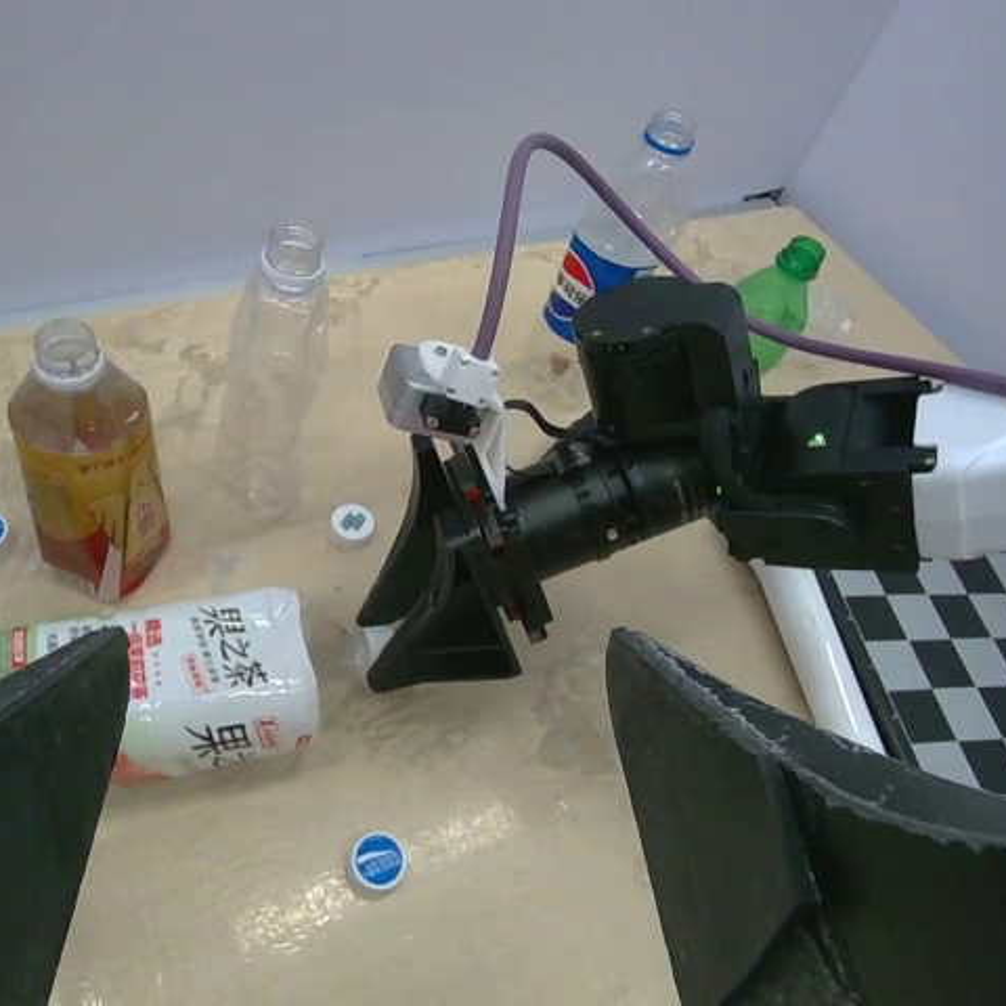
If the robot must push one through a tight opening, which is the riskier choice, the bottle near 82,424 or the blue cap near 380,858?
A. the blue cap
B. the bottle

B

In 'from the camera, the bottle near 82,424 is on the ___ of the white cap near 351,529', which option is correct, left or right?
A. left
B. right

A

Suppose someone rolled the blue cap near 380,858 directly at the bottle near 82,424. Would it head toward the left or right of the photo?
A. right
B. left

B

Assuming grippers parked at each side edge of the image and the closer one picks things up, will the right gripper pick up the white cap near 351,529?
A. no
B. yes

A

If each had a box made to fit it snugly and you swapped their boxes, which would not fit in its new box, the bottle near 82,424 or the blue cap near 380,858?
A. the bottle
B. the blue cap

A

